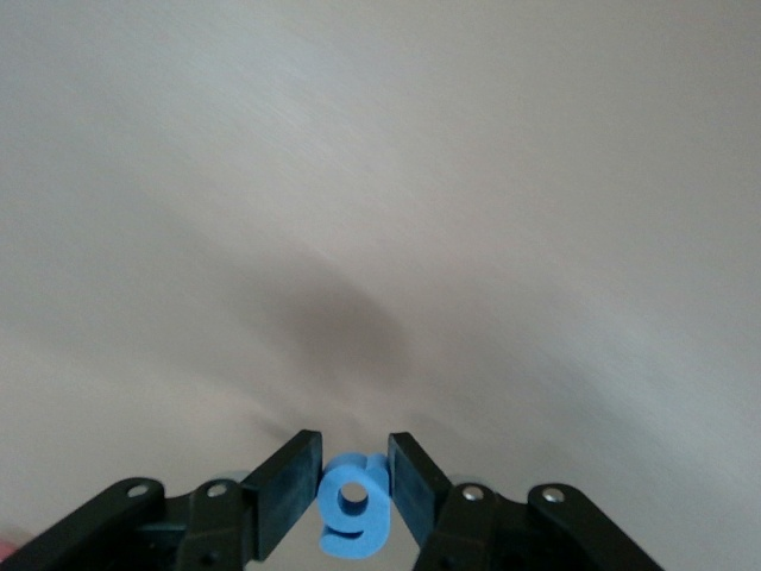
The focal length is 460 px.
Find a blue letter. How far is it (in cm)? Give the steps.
Pixel: (352, 519)
Edges: (319, 506), (390, 506)
Span in pixels = 390 − 319 = 71 px
True span ≈ 2.2 cm
Depth = focal length × true span / span in pixels = 460 × 2.2 / 71 = 14.3 cm
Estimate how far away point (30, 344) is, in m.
0.190
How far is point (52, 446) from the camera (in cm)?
19.6
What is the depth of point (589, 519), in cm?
9.6
